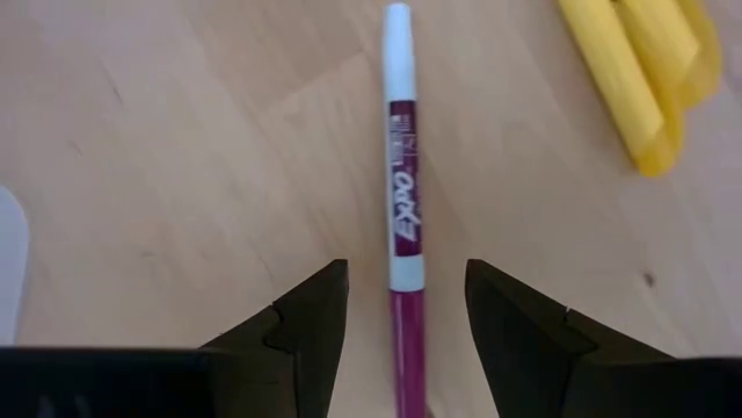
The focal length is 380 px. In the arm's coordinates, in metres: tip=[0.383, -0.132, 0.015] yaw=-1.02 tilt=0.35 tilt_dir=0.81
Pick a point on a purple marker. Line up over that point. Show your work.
Purple marker: at (402, 209)
Going straight down, the gripper lands at: (409, 273)
Error right in the picture: about -0.001 m
Error up in the picture: about 0.021 m
Picture right, in the arm's axes = (cos(yaw), sin(yaw)) = (cos(-1.02), sin(-1.02)) = (0.523, -0.852)
Picture up, in the arm's axes = (-sin(yaw), cos(yaw)) = (0.852, 0.523)
Move = error right * picture right + error up * picture up = -0.001 * (0.523, -0.852) + 0.021 * (0.852, 0.523) = (0.017, 0.012) m
Target = tip + move = (0.383, -0.132) + (0.017, 0.012) = (0.400, -0.120) m
Length of the move = sqrt(0.017^2 + 0.012^2) = 0.021 m
Lined up before moving (within 0.02 m)? 0.021 >= 0.02, so no
